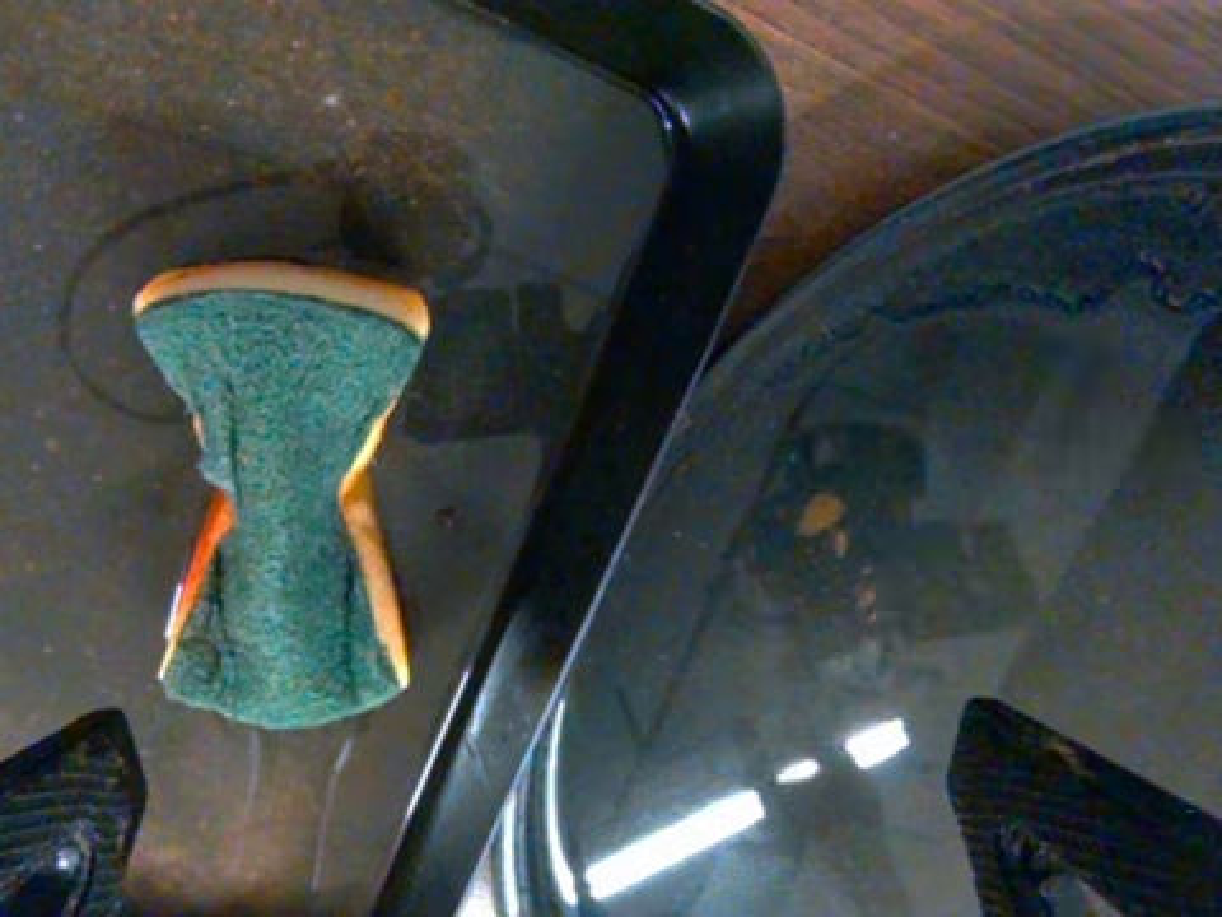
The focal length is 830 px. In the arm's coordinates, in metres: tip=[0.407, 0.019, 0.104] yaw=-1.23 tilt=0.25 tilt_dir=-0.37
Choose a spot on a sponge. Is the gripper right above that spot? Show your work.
Sponge: at (278, 497)
Spot straight below the gripper: (475, 476)
Gap right in the image ≈ -0.041 m
Gap up in the image ≈ 0.007 m, after correcting for the viewing angle (in raw pixels, the point is below the landing spot)
Image right, in the arm's axes = (cos(yaw), sin(yaw)) = (cos(-1.23), sin(-1.23)) = (0.334, -0.942)
Image up, in the arm's axes = (-sin(yaw), cos(yaw)) = (0.942, 0.334)
Move = gap right × image right + gap up × image up = -0.041 × (0.334, -0.942) + 0.007 × (0.942, 0.334) = (-0.007, 0.041) m
Target = tip + move = (0.407, 0.019) + (-0.007, 0.041) = (0.400, 0.060) m
Distance to move = √((-0.007)² + 0.041²) = 0.042 m
Lined up (within 0.02 m)? 0.042 ≥ 0.02, so no
